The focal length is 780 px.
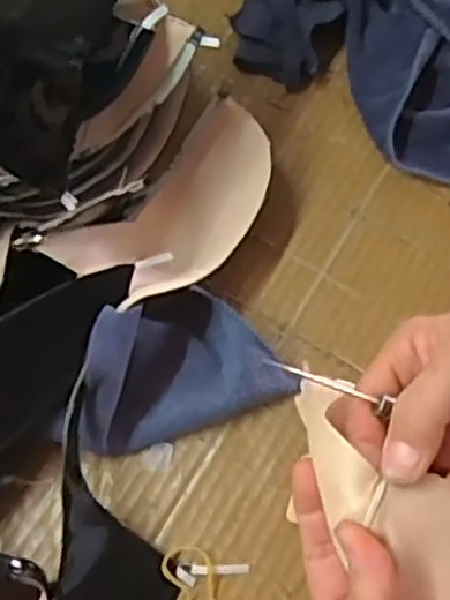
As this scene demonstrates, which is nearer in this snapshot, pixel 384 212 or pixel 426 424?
pixel 426 424

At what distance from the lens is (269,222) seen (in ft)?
1.536

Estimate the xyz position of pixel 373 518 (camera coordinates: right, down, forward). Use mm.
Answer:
(57, 82, 297)

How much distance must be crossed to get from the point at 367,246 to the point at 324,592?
0.208 m

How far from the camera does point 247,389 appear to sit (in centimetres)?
42.2

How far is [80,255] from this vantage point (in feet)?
1.429

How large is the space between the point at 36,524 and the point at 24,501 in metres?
0.014

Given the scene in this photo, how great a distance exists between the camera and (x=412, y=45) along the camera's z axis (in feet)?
1.570

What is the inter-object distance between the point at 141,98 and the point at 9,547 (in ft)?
0.802

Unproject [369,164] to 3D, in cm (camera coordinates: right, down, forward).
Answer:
(9.0, -8.5, 47.5)

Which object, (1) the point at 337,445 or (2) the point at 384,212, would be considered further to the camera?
(2) the point at 384,212

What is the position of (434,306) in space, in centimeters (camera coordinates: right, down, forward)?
(12.3, 0.4, 44.8)

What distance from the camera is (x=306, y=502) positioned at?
33.3 cm

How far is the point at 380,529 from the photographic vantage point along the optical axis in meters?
0.297

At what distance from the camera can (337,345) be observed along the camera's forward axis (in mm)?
444

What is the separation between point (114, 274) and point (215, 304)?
0.201ft

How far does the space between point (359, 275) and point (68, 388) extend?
176 mm

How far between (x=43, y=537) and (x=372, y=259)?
0.772 ft

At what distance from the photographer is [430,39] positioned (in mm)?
475

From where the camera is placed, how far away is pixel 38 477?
434 millimetres
